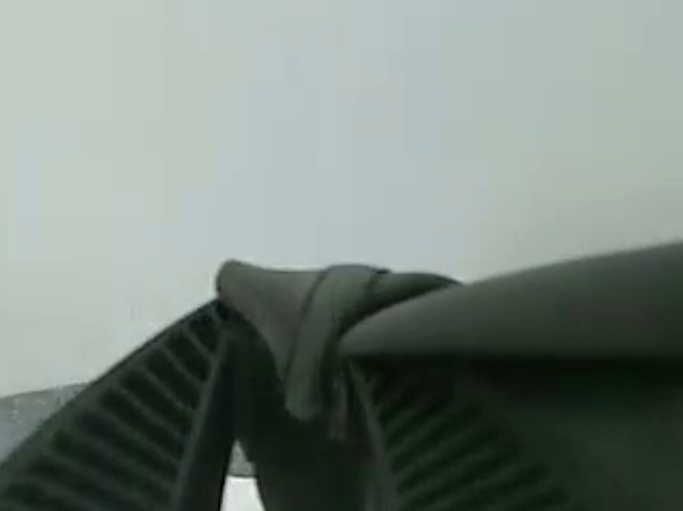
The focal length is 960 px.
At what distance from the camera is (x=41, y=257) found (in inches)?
24.24

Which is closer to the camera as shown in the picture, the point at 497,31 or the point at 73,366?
the point at 497,31

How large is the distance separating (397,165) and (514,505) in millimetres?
492

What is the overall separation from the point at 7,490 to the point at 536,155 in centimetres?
51.0

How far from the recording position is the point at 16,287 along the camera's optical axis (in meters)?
0.628

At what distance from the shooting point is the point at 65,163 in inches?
22.99

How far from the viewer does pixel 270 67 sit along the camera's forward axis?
1.805 ft

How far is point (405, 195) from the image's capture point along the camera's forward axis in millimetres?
590

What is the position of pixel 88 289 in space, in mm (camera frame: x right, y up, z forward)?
(-162, -21, 626)

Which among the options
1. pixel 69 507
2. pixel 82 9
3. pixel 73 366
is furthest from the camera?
pixel 73 366

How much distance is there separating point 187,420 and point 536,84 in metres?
0.479

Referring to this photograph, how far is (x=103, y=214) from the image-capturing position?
0.599 meters

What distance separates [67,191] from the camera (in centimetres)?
59.2

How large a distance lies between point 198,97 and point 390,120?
11.4cm

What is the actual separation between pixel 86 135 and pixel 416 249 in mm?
213

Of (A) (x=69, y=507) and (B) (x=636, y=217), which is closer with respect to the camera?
(A) (x=69, y=507)

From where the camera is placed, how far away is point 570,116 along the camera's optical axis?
1.850ft

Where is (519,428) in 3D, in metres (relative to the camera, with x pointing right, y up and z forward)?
(0.019, -0.018, 0.104)

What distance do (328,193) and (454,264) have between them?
0.308 ft

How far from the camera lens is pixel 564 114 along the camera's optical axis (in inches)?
22.17

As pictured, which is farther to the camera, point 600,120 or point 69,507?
point 600,120

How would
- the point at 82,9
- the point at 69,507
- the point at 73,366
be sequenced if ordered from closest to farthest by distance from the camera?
the point at 69,507
the point at 82,9
the point at 73,366

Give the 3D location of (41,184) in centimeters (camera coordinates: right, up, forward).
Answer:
(-18.4, 4.3, 59.2)
